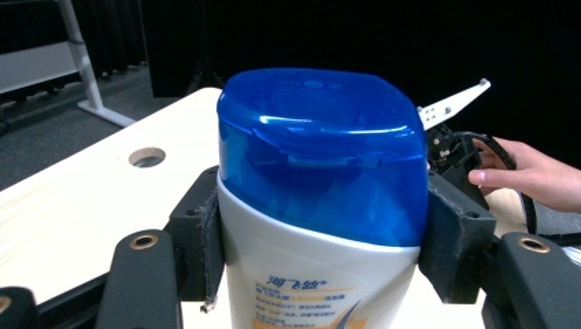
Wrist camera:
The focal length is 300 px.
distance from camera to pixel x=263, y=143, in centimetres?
The camera is separated from pixel x=263, y=143 by 6.3 centimetres.
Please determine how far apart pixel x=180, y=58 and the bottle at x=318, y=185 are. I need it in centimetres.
Measured in 3D, the distance from pixel x=180, y=58 to the bottle at x=318, y=185 is 162.3 centimetres.
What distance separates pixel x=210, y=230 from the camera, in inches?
In camera coordinates, pixel x=210, y=230 has a depth of 2.9 inches.
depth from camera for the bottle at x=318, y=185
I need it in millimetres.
The bottle at x=318, y=185 has a depth from the camera of 65 millimetres.
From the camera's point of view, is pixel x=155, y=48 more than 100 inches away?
No
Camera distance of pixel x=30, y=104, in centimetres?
The depth of pixel x=30, y=104 is 164.3 centimetres.
